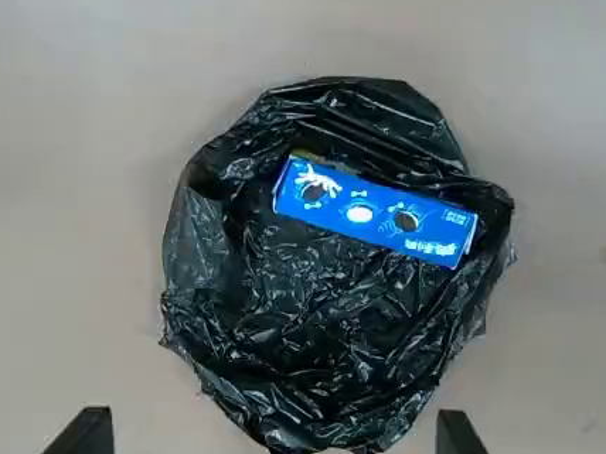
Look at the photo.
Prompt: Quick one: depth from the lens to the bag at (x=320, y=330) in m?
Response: 0.577 metres

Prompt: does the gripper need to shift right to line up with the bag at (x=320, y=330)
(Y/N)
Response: Y

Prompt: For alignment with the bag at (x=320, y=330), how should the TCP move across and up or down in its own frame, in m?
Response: 0.016 metres to the right, then 0.097 metres down

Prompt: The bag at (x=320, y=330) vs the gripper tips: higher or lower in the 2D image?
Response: higher

